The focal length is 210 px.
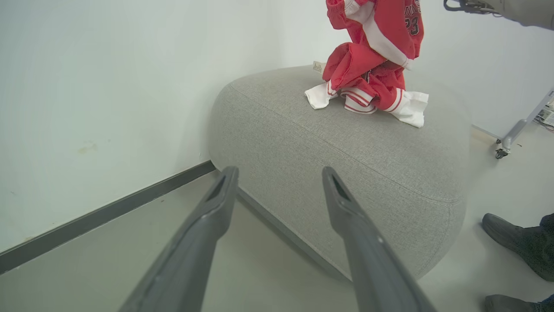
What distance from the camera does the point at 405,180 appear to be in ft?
1.087

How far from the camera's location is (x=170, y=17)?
0.390 metres

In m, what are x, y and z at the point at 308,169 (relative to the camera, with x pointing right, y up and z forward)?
(0.054, -0.008, 0.388)

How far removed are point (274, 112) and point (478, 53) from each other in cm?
136.0

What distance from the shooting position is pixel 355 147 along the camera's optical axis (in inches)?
14.29

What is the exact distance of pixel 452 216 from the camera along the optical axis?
0.318 meters

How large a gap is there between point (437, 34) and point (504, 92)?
0.489 meters

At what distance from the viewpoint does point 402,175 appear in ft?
1.100

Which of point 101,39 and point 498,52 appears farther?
point 498,52

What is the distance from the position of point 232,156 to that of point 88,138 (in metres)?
0.284

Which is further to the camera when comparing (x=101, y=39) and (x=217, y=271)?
(x=217, y=271)

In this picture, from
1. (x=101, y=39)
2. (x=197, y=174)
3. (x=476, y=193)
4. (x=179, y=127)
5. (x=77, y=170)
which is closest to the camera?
(x=101, y=39)

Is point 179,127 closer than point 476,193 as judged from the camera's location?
Yes

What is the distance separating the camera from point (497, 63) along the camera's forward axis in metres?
1.044

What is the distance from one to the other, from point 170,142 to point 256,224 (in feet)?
1.047

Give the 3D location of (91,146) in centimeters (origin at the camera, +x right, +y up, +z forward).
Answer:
(-37.3, 3.6, 40.0)

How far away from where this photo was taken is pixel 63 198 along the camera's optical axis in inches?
15.89

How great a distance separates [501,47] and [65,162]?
177.1 centimetres

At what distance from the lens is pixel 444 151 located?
386mm

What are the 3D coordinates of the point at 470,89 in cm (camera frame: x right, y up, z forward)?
(111.0, 44.1, 116.9)

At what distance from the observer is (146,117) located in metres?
0.457

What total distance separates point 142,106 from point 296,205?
1.279 feet

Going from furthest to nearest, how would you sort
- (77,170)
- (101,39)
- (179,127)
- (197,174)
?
(197,174) > (179,127) > (77,170) > (101,39)
